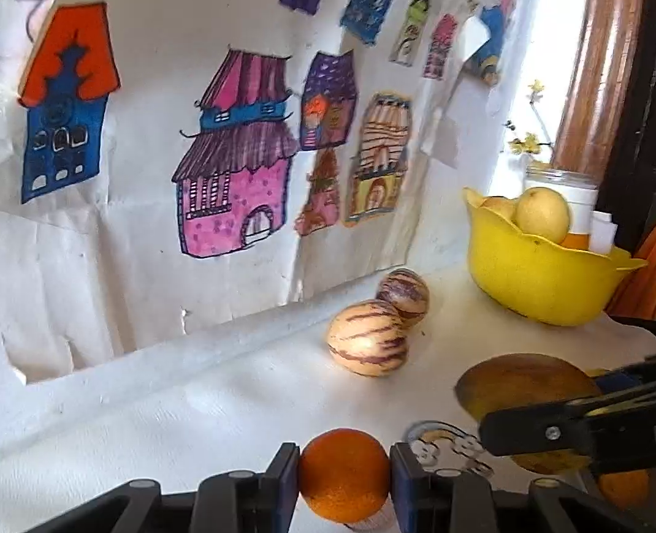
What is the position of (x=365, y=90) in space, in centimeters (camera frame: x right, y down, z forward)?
(2.5, -12.4, 30.1)

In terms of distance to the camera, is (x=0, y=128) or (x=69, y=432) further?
(x=69, y=432)

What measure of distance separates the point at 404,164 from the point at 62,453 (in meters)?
0.326

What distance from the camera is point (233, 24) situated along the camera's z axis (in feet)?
0.644

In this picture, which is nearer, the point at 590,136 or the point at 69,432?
the point at 69,432

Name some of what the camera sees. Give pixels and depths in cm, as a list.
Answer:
- small orange (343, 475): 12.9 cm
- yellow bowl (541, 281): 40.8 cm
- mango (523, 386): 16.9 cm

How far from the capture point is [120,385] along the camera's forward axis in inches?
8.72

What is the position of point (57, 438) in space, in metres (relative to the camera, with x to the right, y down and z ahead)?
(-0.137, 0.080, 0.187)

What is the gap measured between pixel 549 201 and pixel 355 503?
0.344m

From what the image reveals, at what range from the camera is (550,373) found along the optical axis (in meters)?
0.169

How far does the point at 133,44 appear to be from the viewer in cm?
16.4

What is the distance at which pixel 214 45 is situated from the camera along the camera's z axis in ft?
0.639

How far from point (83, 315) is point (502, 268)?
383 mm

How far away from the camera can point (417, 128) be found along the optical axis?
372 millimetres

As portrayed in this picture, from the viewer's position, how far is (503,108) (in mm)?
506

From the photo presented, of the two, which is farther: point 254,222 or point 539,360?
point 254,222

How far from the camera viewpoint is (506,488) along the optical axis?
0.217 metres

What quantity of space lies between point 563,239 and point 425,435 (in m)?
0.251
